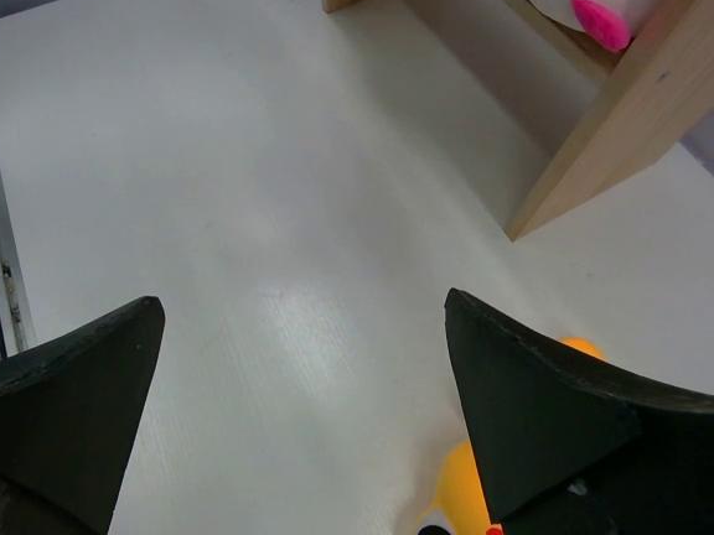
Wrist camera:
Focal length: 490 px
If I pad the canvas so the shelf board located at (574, 45) ends up centred, which side needs no padding, left or right?
left

Would the NumPy slice img[:, img.shape[1] // 2:] include the part of the shelf board located at (574, 45)?
yes

